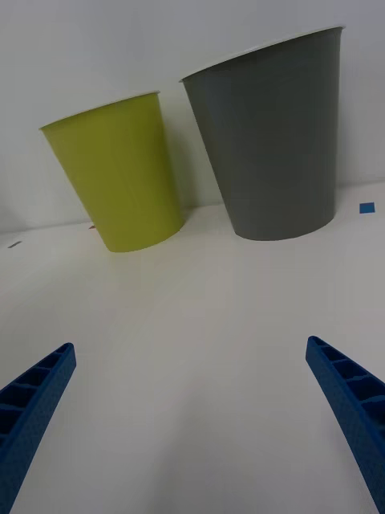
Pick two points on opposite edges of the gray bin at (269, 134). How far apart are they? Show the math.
True span ≈ 23.4 cm
Edge pixels: (260, 48), (320, 226)
Span in pixels = √((320 − 260)² + (226 − 48)²) = 188 px
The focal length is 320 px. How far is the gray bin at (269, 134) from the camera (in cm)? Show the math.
Distance from the camera = focal length × true span / span in pixels = 320 × 23.4 / 188 = 39.8 cm
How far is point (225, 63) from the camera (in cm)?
33.2
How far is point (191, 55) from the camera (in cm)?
51.8
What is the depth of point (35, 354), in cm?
35.5
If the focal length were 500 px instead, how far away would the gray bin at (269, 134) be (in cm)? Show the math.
Distance from the camera = focal length × true span / span in pixels = 500 × 23.4 / 188 = 62.2 cm
